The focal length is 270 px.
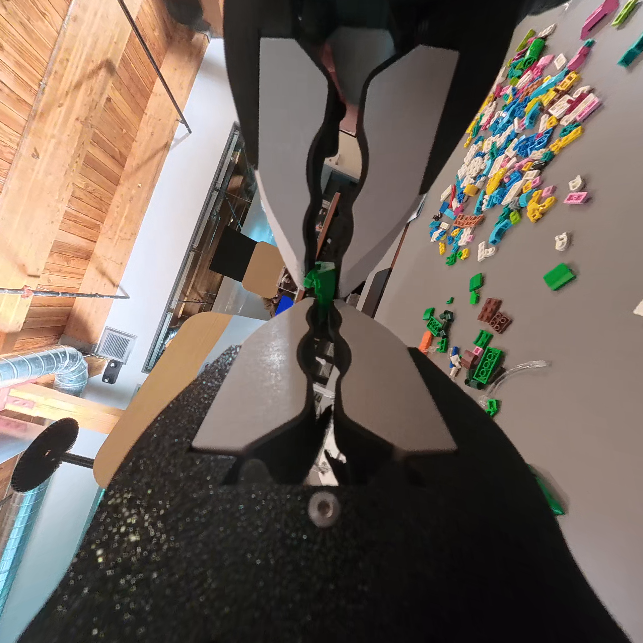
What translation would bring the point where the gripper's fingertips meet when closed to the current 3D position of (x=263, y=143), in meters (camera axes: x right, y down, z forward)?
(-0.023, -0.059, -0.041)

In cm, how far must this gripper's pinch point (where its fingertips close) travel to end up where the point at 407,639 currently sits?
12.0

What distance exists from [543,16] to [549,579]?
0.62 metres

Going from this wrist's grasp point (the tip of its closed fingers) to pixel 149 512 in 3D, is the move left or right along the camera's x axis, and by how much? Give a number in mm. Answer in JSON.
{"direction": "left", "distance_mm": 33}

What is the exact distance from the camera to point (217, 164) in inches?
148.37

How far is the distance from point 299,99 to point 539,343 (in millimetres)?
226

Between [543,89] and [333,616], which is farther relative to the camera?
[543,89]

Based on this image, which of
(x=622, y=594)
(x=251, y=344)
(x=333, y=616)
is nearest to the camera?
(x=333, y=616)

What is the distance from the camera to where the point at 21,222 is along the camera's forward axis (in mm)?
2327

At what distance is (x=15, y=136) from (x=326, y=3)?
3.63m

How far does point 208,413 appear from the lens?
0.233 ft

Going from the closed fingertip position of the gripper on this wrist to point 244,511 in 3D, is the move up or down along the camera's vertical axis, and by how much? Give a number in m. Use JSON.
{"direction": "down", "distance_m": 0.044}

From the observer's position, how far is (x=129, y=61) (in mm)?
3019

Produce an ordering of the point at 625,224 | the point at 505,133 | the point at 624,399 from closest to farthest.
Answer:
1. the point at 624,399
2. the point at 625,224
3. the point at 505,133

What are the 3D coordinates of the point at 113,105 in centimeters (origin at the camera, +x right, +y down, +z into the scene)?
(-233.8, -243.2, 303.5)

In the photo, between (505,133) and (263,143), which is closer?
(263,143)

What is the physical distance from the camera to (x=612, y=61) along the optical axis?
0.23 meters

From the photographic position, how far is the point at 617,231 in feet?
0.60

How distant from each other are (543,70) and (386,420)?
0.48m

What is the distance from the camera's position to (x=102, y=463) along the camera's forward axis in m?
0.39

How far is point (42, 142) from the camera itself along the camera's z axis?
7.584 ft

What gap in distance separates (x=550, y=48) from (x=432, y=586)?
1.757ft

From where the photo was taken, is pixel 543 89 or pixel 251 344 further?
pixel 543 89

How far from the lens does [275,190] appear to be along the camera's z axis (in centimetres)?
10.9

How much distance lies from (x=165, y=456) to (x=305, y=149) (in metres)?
0.11

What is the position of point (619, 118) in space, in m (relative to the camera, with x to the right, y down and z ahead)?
(0.231, -0.157, 0.209)

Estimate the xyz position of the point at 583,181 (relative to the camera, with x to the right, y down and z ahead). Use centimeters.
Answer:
(20.9, -11.2, 21.6)
